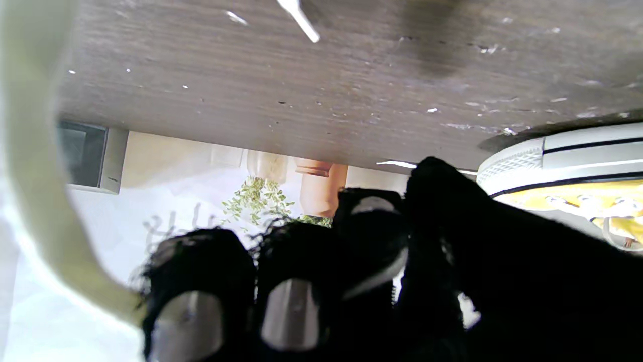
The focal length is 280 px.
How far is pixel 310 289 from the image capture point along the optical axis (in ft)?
0.21

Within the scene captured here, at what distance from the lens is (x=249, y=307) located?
68mm

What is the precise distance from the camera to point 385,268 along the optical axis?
0.07 meters

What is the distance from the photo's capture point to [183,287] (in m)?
0.06

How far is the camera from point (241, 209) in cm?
51.2

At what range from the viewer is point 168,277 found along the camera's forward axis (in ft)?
0.21

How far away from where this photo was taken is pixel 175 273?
0.210ft

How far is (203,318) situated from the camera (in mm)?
62
